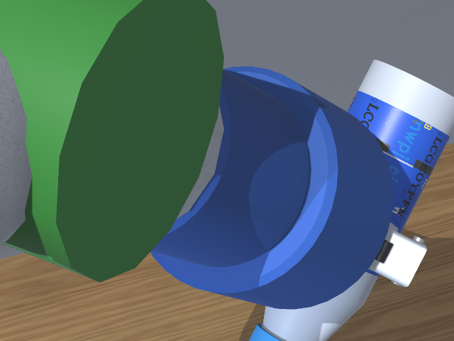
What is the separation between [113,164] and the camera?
39.3cm

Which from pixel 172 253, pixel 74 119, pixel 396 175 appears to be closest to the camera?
pixel 74 119

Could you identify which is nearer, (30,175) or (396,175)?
(30,175)

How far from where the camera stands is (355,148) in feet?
1.794

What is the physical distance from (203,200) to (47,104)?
0.364 feet

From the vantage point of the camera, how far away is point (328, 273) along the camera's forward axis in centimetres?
55.1

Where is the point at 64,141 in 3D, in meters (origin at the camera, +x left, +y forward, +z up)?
(0.040, 0.367, 0.007)

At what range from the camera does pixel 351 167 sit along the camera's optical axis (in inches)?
21.19

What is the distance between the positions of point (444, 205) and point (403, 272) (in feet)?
1.675

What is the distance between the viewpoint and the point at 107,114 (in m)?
0.382

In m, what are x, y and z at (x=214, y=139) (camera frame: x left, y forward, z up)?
(0.004, 0.465, 0.010)

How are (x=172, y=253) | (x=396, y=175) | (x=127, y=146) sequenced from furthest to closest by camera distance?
1. (x=396, y=175)
2. (x=172, y=253)
3. (x=127, y=146)

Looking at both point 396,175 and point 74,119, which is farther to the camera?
point 396,175

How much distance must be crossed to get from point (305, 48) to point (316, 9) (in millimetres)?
151

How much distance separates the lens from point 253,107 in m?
0.494

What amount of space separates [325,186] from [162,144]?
4.79 inches

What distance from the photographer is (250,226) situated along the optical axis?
1.648 feet

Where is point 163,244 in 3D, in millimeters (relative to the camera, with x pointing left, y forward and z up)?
(21, 486, -24)

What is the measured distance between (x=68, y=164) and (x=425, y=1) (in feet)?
9.149

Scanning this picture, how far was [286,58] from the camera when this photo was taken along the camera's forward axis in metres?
2.936

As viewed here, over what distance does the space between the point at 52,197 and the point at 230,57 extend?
2.580 m

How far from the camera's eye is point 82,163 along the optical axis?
37.9 cm
